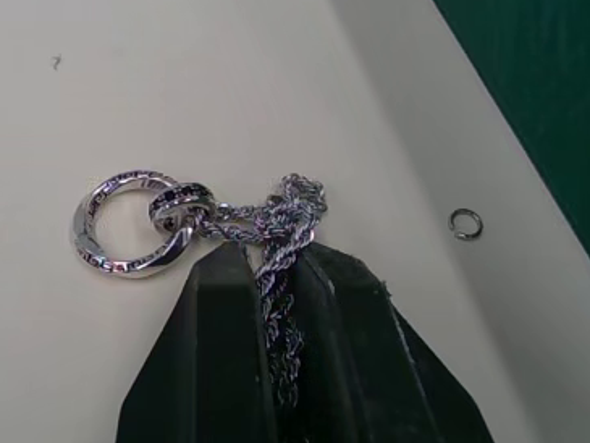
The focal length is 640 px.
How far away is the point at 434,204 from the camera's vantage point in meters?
0.114

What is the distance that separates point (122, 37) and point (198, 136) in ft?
0.106

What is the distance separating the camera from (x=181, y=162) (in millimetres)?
113

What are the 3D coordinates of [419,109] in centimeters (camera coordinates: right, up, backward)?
(2.4, 2.2, -12.6)

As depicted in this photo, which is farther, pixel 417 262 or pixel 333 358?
pixel 417 262

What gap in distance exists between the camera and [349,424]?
64 millimetres

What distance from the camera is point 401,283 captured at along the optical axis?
0.344ft

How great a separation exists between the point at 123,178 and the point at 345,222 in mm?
39

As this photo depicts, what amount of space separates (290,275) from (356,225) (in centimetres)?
2.1

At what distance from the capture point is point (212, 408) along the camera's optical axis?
0.062m

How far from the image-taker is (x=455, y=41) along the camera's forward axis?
0.139 meters

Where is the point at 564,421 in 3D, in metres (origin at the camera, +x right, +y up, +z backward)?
(0.038, -0.028, -0.096)

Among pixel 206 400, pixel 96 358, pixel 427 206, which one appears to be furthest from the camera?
pixel 427 206

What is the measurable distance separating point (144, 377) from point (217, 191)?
4.7 centimetres

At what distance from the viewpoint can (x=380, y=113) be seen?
12.5cm

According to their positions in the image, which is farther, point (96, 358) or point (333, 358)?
point (96, 358)

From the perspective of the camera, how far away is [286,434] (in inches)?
3.19

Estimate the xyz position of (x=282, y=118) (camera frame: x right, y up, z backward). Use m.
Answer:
(-0.003, 0.020, -0.121)

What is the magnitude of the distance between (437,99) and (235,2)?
0.050 meters

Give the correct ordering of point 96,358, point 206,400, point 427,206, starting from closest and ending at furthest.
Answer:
point 206,400 → point 96,358 → point 427,206

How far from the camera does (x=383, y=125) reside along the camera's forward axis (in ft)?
0.404

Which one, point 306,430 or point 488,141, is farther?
point 488,141

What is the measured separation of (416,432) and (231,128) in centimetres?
7.1
